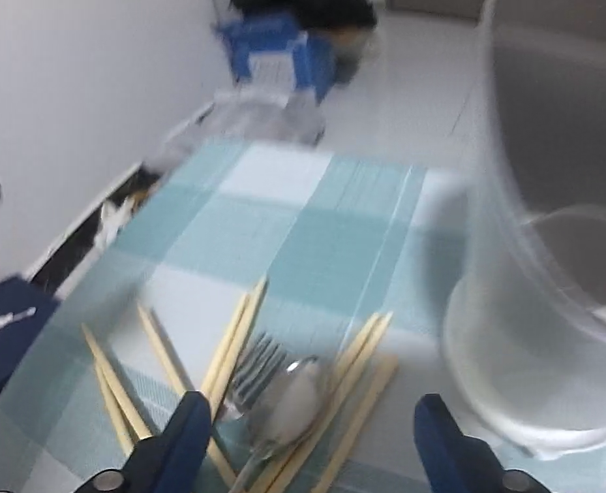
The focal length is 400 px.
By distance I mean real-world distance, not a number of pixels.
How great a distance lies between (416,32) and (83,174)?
1695 millimetres

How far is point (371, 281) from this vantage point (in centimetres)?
21.5

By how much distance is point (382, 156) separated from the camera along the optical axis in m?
1.025

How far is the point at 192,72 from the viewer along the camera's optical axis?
3.646 ft

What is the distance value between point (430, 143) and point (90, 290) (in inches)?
39.00

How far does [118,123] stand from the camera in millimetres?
936

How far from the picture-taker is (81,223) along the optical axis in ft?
2.951

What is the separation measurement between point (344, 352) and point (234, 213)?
5.05 inches

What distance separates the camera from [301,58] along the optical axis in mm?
1154

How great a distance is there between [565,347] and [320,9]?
1.182m

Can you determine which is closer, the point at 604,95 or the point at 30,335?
the point at 604,95

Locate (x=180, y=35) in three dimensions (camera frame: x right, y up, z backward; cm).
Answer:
(-35.5, 62.2, -102.1)

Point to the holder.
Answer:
(597, 312)

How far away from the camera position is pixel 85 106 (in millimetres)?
833

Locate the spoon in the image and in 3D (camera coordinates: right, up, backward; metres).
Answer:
(297, 403), at (-0.002, -0.068, -0.164)

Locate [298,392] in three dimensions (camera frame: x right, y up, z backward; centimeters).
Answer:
(-0.2, -6.4, -16.9)

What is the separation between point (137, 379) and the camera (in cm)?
19.2

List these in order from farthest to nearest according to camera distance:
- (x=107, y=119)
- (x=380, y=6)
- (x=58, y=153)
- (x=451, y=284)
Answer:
(x=380, y=6), (x=107, y=119), (x=58, y=153), (x=451, y=284)

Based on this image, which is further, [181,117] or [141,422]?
[181,117]
